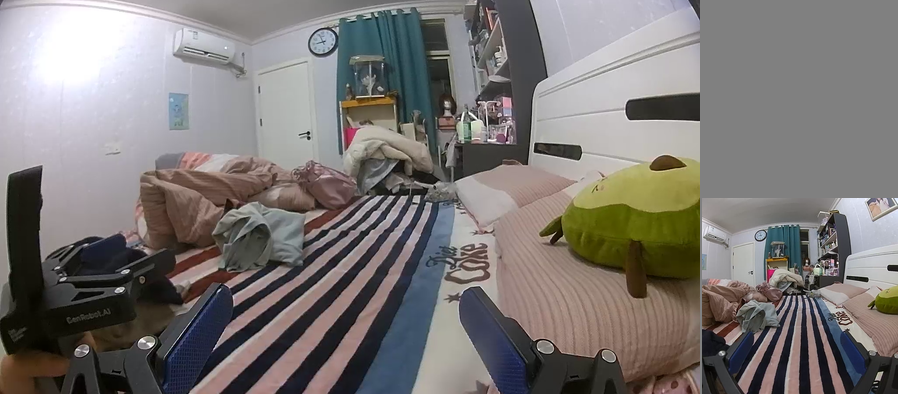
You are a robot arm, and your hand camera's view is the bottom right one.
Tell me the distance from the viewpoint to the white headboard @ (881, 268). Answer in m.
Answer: around 0.712 m
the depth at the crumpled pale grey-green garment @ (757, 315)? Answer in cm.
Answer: around 51.5 cm
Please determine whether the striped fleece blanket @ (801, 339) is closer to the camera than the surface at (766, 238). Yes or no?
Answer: yes
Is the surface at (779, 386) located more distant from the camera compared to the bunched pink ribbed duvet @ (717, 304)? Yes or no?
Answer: no
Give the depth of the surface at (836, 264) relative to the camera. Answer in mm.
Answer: around 2114 mm
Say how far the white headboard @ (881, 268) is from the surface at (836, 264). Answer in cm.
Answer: around 147.3 cm
